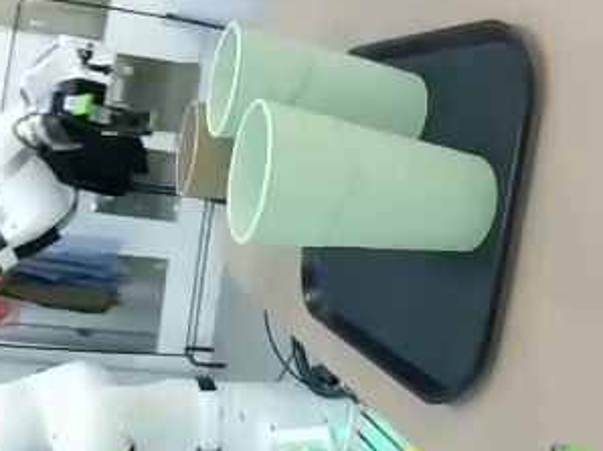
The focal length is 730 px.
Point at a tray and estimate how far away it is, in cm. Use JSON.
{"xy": [415, 310], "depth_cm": 54.8}
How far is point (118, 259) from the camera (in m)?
4.219
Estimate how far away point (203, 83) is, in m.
4.158
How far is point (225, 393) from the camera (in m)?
0.979
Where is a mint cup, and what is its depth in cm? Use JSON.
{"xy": [257, 63], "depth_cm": 49.4}
